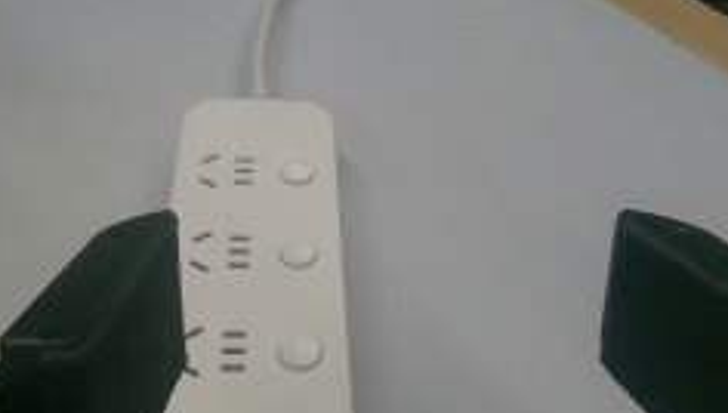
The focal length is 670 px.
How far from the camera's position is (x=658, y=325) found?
0.090 m

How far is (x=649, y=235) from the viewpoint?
0.301 feet

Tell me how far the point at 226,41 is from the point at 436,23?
0.435 feet

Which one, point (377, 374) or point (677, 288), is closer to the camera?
point (677, 288)

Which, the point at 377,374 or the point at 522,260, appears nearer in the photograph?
the point at 377,374

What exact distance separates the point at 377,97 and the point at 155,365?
0.298m

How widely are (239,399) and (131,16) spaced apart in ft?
0.888

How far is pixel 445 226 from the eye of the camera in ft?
1.031

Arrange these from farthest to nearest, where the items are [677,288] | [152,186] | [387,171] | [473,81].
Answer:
1. [473,81]
2. [387,171]
3. [152,186]
4. [677,288]

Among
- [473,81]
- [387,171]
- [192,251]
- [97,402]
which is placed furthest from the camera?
[473,81]

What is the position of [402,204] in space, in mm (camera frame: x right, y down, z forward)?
(18, -1, 321)

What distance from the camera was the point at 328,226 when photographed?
26.4cm

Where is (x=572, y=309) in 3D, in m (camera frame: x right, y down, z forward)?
(0.089, 0.044, 0.293)

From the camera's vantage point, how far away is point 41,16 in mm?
382

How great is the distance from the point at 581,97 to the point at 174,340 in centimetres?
34.7

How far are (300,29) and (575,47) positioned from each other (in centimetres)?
17.1

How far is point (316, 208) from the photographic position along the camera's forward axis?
27.0 centimetres

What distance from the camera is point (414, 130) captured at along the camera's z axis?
356mm

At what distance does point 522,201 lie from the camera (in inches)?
13.08

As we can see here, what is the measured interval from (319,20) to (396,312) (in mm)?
211

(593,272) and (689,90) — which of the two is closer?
(593,272)

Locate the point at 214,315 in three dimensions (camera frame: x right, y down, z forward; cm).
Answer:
(-5.2, 3.8, 23.1)

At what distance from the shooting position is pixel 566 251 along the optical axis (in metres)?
0.315
